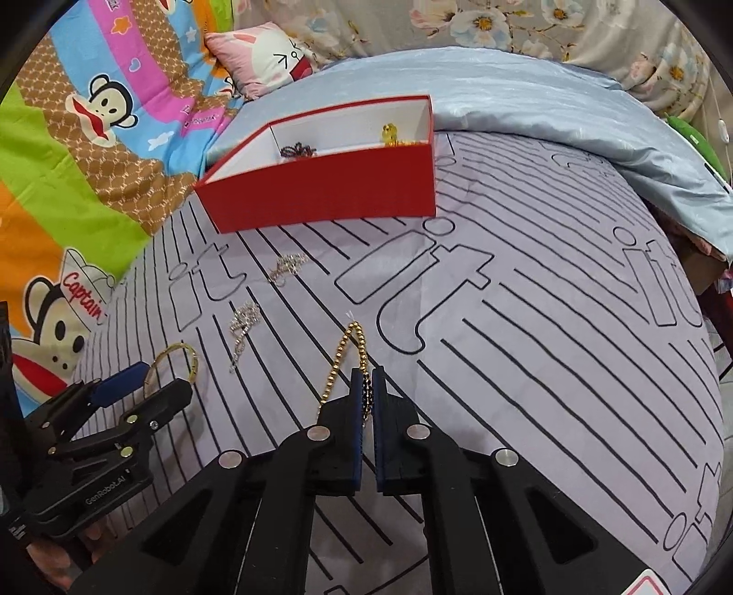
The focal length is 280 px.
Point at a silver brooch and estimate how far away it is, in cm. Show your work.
Location: (288, 265)
Edge pixels: (272, 283), (298, 254)
Apparent size = sqrt((298 - 272)^2 + (283 - 254)^2) = 39 px
Actual size ≈ 3.1 cm
Distance from the camera = focal length * actual size / apparent size = 280 * 3.1 / 39 = 22.3 cm
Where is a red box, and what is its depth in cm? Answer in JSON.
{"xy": [355, 176], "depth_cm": 20.0}
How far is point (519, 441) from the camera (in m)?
0.116
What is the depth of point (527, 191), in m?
0.221
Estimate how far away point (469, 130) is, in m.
0.313
